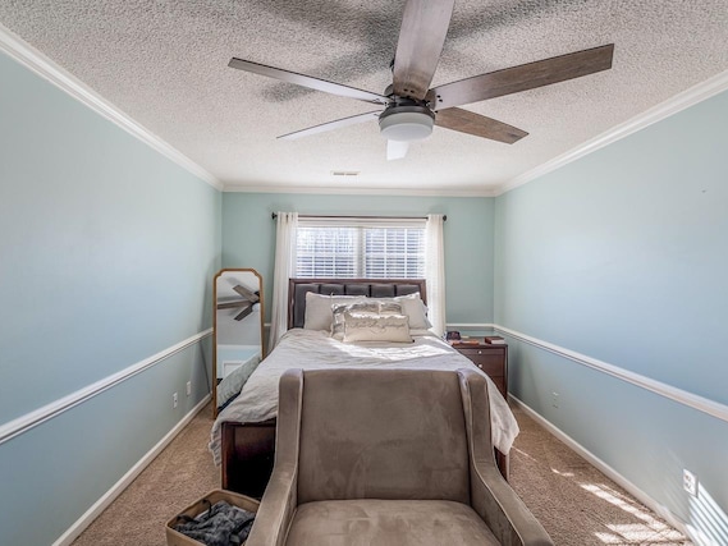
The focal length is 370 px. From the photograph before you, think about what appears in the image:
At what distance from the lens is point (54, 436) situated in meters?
1.82

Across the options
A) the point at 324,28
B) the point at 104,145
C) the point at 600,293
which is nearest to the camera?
the point at 324,28

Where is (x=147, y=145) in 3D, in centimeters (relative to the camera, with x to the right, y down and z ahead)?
(-159, -94, 272)

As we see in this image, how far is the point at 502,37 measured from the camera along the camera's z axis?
1.59 m

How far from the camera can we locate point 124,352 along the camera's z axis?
242cm

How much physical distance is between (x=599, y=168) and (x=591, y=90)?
0.91 meters

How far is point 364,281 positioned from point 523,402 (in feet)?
6.88

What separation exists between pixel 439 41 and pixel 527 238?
116 inches

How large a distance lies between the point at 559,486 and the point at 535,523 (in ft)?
5.35

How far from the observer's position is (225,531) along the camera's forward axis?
5.67 ft

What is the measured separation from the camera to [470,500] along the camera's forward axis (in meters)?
1.51

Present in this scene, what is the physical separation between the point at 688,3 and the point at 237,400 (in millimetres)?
2668

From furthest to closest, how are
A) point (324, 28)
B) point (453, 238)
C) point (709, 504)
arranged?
point (453, 238) → point (709, 504) → point (324, 28)

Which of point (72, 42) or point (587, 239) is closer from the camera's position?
point (72, 42)

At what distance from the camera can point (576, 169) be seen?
306cm

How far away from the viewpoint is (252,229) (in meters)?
4.43

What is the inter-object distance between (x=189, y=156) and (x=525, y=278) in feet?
11.3

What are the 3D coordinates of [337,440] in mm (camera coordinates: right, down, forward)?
(-115, 711, 1577)

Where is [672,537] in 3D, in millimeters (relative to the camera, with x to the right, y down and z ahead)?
(1640, 1410, 1995)

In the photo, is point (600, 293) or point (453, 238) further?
point (453, 238)

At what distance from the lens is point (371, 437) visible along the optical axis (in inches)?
62.6

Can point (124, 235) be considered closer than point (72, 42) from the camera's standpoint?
No

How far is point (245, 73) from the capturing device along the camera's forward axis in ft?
6.17
